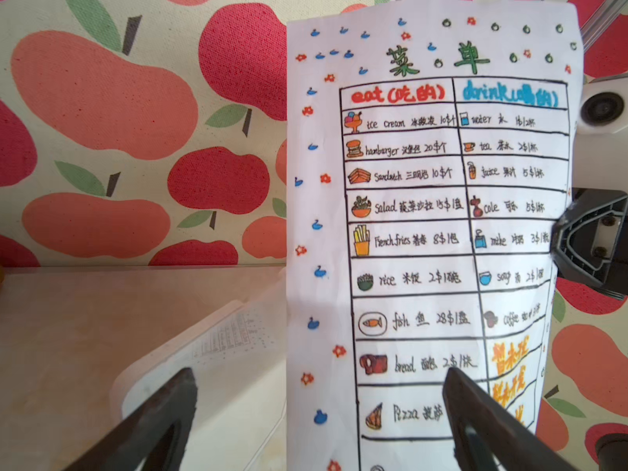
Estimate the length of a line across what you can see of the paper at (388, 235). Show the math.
Actual size ≈ 14.8 cm
Edge pixels: (287, 235), (549, 236)
Size in the image = √((549 − 287)² + (236 − 235)²) = 262 px
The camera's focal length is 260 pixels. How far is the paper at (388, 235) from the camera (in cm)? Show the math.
Distance from the camera = focal length × actual size / size in the image = 260 × 14.8 / 262 = 14.7 cm
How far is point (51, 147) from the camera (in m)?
0.34
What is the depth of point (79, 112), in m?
0.33
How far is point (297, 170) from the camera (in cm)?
15.5
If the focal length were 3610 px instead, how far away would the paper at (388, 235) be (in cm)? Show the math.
Distance from the camera = focal length × actual size / size in the image = 3610 × 14.8 / 262 = 203.9 cm
